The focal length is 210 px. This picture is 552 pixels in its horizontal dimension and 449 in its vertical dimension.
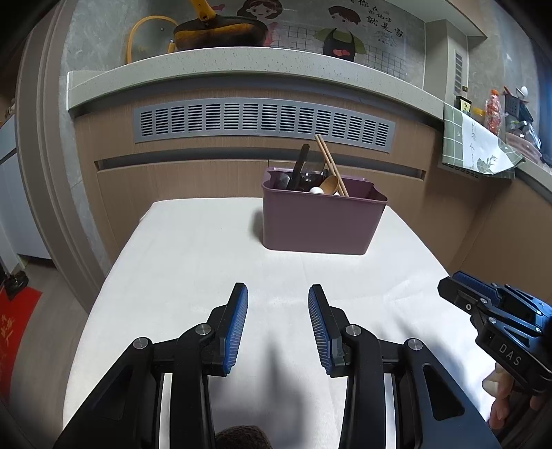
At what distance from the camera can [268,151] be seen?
42.9 centimetres

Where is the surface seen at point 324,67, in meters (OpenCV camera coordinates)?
(0.092, -0.316, 0.308)

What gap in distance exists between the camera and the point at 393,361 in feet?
0.204

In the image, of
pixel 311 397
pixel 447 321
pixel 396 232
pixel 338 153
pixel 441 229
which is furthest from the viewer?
pixel 441 229

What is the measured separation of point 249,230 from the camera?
37.7cm

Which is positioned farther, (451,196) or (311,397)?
(451,196)

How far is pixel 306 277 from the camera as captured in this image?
0.294 m

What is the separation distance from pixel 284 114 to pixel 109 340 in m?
0.473

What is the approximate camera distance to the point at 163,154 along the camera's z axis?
401mm

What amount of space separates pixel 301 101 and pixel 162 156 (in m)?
0.321

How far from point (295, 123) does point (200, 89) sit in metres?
0.207

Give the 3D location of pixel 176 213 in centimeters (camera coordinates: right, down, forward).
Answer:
(-20.7, -4.1, 40.4)

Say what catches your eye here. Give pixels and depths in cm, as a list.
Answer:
- stone counter (241,62): 29.1 cm
- white table (193,262): 29.8 cm

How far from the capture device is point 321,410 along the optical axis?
0.145 meters

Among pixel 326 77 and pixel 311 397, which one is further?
pixel 326 77

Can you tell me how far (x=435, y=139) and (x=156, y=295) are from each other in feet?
2.326

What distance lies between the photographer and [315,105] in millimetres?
373

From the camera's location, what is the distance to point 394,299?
0.262 m
